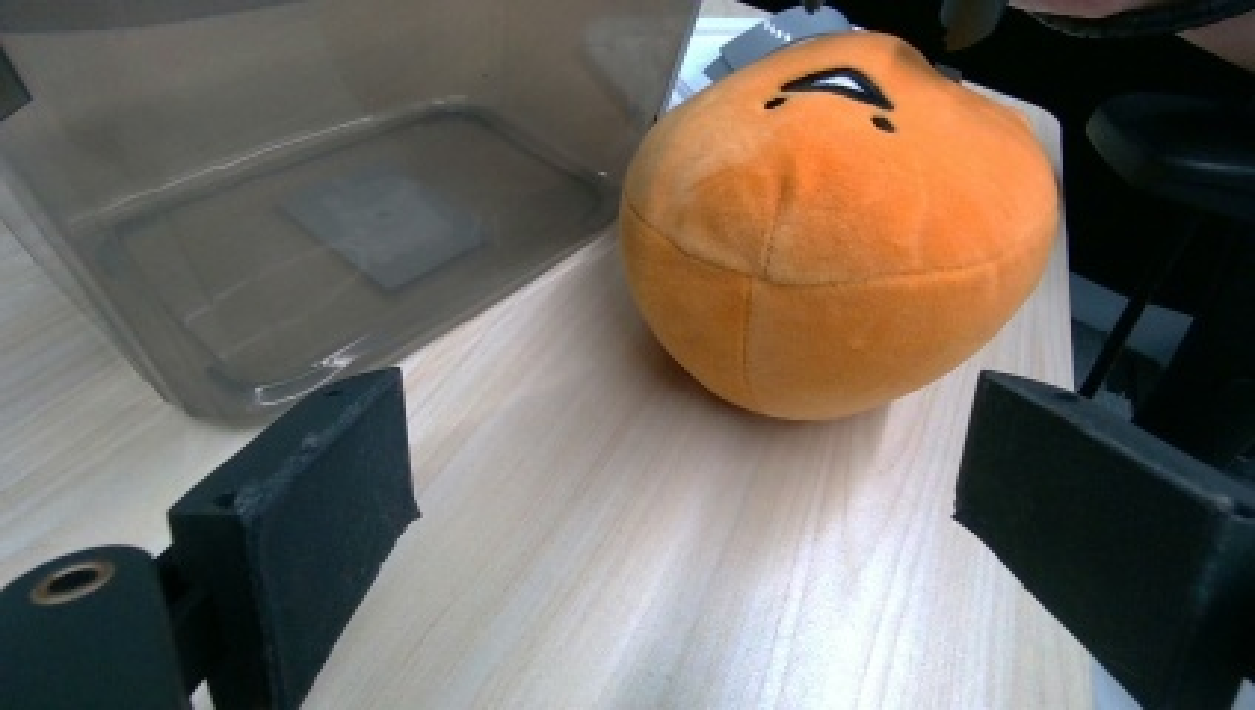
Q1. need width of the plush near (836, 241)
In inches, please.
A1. 4.5 in

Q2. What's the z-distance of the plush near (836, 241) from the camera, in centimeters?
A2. 14.5 cm

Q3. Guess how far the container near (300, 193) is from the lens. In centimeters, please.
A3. 14.6 cm

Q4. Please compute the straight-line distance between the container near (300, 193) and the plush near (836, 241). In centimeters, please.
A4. 12.2 cm

